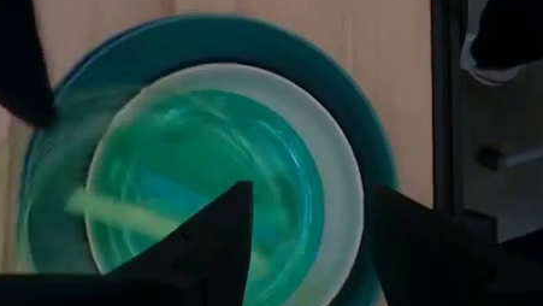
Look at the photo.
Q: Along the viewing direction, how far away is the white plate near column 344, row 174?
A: 10.0 inches
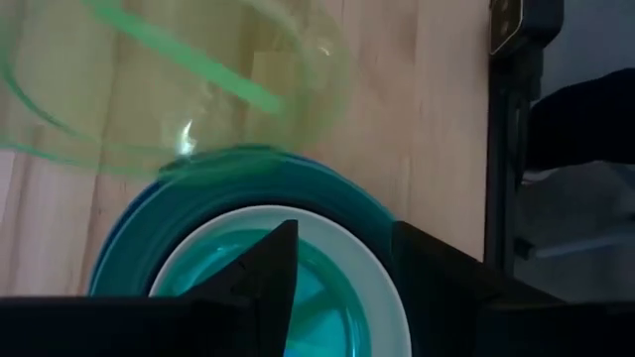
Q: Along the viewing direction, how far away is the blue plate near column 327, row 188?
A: 8.9 inches
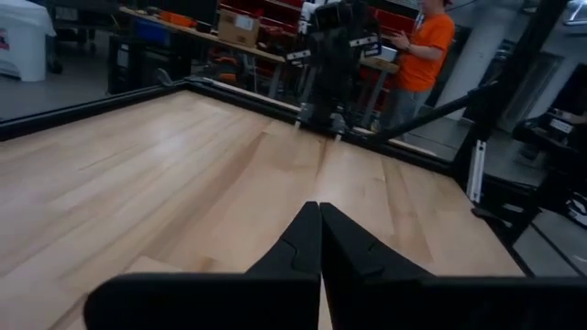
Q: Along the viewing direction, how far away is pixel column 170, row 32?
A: 121.1 inches
